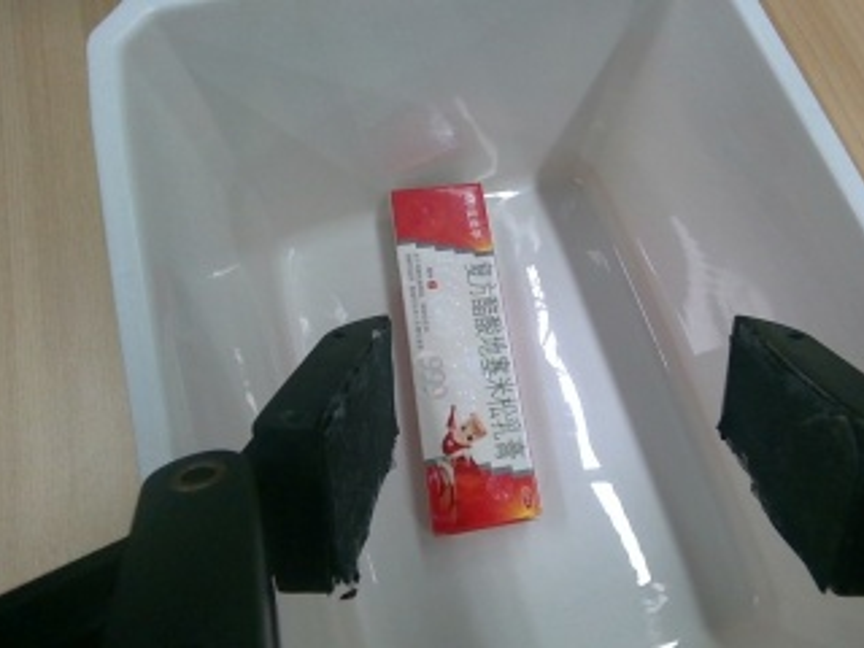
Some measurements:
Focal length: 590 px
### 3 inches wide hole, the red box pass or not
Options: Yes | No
Yes

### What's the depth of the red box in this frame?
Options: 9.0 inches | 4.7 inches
9.0 inches

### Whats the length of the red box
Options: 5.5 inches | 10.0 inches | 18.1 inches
5.5 inches

